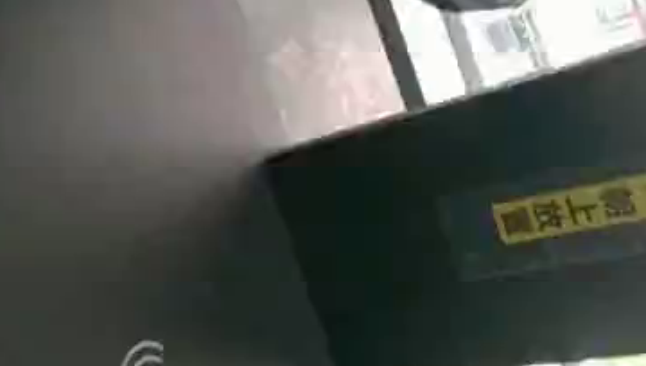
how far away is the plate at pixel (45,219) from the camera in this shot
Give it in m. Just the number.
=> 0.295
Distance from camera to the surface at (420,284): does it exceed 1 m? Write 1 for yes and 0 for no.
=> 0
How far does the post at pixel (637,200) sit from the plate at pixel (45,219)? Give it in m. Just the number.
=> 0.261
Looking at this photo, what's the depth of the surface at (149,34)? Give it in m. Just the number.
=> 0.402
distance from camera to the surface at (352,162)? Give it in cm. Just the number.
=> 42.5
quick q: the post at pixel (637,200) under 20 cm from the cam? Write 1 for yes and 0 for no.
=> 0
